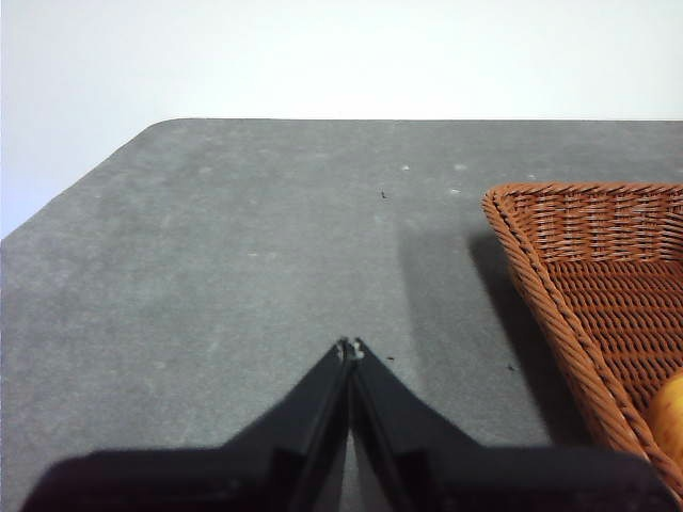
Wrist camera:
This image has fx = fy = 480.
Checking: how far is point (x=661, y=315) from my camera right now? Depth: 32.4 centimetres.
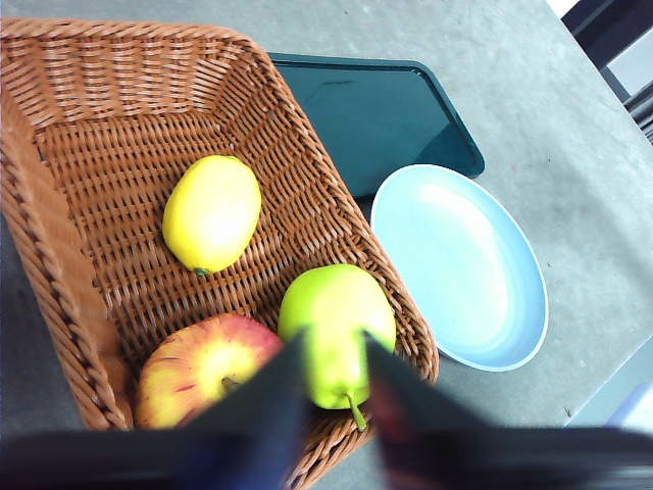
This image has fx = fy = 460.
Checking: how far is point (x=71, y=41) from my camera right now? Depth: 28.3 centimetres.
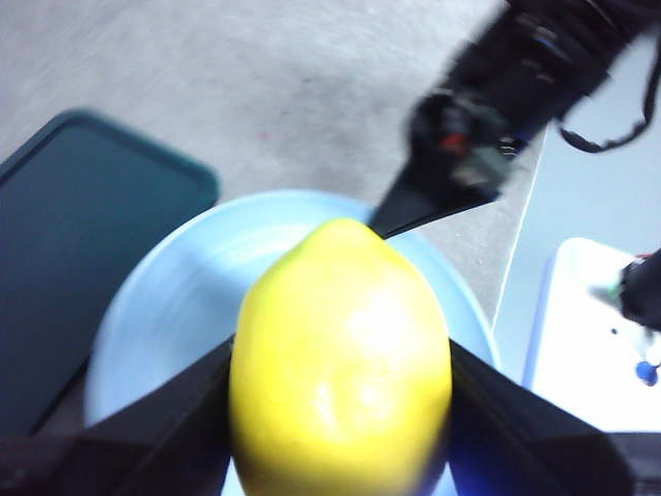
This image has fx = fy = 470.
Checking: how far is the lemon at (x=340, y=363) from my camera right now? Depth: 8.9 centimetres.
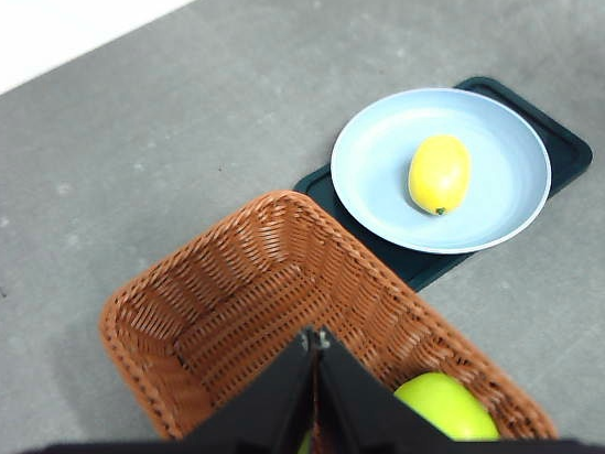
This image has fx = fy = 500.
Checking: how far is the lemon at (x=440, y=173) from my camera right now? Depth: 43.7 centimetres.
